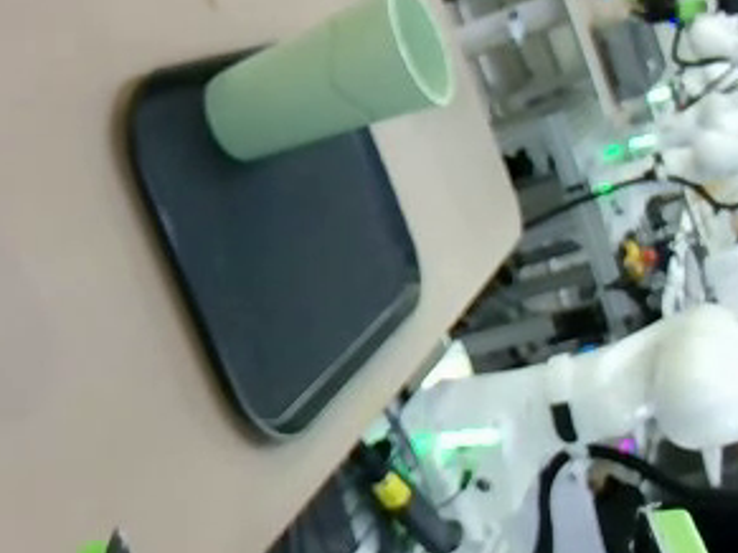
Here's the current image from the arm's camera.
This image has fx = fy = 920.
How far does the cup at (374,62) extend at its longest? Physically, the cup at (374,62) is about 6.9 inches in length.
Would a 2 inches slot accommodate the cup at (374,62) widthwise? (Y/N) N.
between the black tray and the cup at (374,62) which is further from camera Between the black tray and the cup at (374,62), the greater distance from the camera belongs to the black tray.
